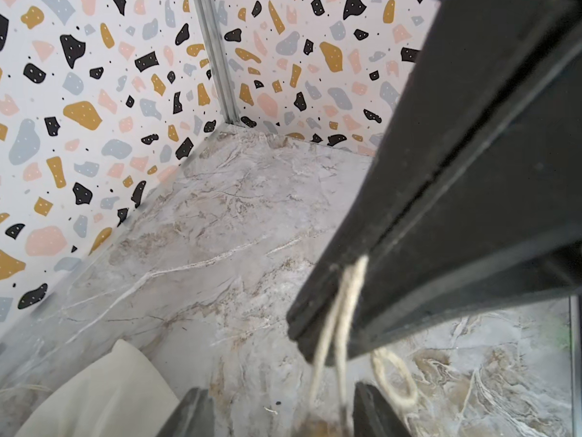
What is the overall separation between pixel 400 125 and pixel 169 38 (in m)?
0.699

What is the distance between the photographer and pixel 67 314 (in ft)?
1.640

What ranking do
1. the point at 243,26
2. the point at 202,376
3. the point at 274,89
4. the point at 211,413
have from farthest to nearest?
1. the point at 274,89
2. the point at 243,26
3. the point at 202,376
4. the point at 211,413

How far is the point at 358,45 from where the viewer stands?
608mm

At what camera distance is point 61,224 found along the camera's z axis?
21.22 inches

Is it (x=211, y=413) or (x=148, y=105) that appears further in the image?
(x=148, y=105)

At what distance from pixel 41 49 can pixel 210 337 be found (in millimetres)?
451

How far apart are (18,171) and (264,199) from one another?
382mm

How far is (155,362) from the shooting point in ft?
1.457

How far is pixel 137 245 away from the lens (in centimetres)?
58.0

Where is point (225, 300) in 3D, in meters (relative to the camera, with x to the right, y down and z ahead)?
(-0.100, 0.118, 0.497)

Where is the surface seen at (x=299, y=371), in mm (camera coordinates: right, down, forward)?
(10, 186, 423)

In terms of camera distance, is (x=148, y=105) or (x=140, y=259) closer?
(x=140, y=259)

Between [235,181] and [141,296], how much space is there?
27.3 centimetres

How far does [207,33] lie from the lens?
70.3cm

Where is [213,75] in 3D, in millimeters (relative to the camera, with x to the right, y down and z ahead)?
(-184, -316, 765)

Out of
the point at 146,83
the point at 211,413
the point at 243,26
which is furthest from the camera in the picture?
the point at 243,26

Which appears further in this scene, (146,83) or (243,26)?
(243,26)

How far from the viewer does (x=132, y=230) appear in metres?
0.604

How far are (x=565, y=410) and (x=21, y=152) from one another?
767 mm

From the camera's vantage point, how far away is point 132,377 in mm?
371

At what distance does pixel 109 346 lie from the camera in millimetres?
463

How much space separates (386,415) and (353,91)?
66.3 cm
